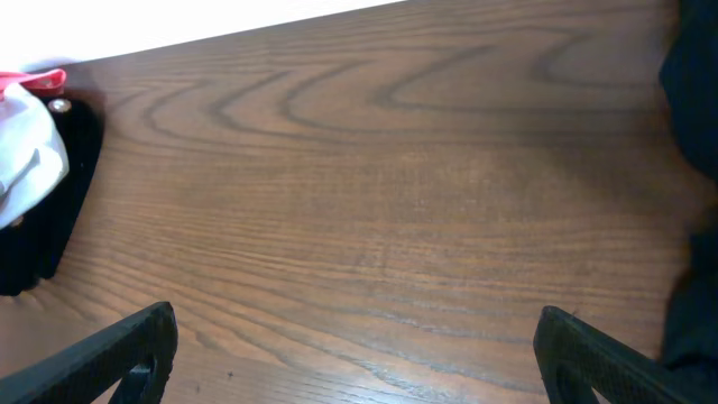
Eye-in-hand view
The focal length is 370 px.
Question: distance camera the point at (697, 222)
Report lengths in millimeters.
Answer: About 230 millimeters.

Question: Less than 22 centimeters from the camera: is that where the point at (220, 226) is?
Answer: No.

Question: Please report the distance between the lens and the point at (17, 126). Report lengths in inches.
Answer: About 16.4 inches.

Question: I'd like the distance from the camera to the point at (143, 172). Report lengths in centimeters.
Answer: About 43.4 centimeters.

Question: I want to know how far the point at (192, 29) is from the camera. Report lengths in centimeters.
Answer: About 44.3 centimeters.

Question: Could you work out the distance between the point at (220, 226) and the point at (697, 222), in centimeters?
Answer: About 38.2 centimeters.

